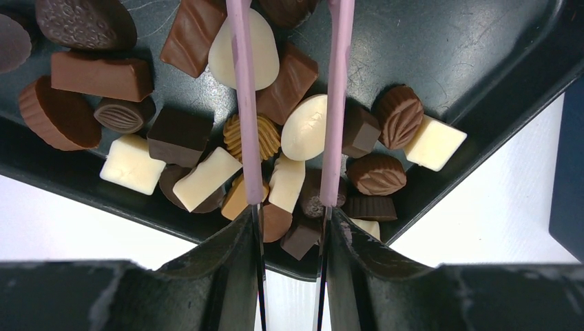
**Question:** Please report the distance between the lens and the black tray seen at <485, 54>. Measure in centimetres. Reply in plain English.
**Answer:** It's roughly 16.0 cm from the lens.

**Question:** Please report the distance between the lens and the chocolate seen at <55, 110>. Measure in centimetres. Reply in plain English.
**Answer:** It's roughly 13.4 cm from the lens.

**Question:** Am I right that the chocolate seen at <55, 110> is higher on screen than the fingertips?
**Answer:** Yes.

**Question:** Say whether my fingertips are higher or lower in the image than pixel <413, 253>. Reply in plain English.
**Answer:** In the image, the fingertips appear higher than pixel <413, 253>.

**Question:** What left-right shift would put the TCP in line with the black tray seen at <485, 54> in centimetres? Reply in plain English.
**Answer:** 10.5 cm to the right, more or less.

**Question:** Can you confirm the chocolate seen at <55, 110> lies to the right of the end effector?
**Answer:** No

